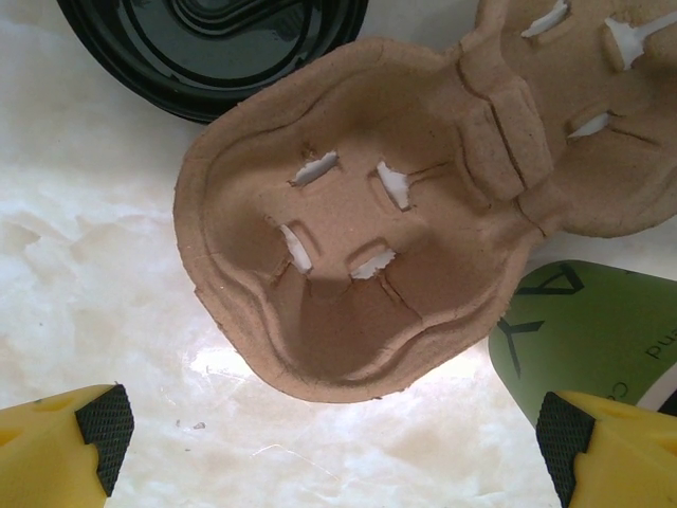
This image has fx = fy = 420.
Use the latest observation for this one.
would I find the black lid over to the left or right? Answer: Left.
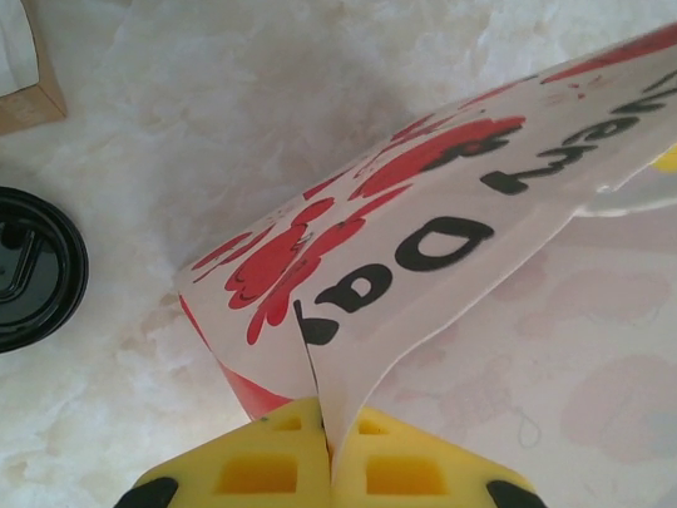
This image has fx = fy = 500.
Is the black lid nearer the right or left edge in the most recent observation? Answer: Left.
